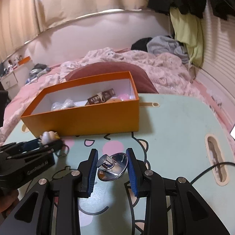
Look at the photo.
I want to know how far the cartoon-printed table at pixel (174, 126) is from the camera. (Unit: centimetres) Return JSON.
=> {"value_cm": 19}
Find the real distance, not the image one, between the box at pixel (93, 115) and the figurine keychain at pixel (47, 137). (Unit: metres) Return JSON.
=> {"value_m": 0.09}
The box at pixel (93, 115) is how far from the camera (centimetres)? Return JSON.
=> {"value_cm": 16}
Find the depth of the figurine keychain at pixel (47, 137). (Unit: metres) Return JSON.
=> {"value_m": 0.17}
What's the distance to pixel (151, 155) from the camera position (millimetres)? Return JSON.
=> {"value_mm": 157}
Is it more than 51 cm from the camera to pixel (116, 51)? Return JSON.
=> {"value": true}
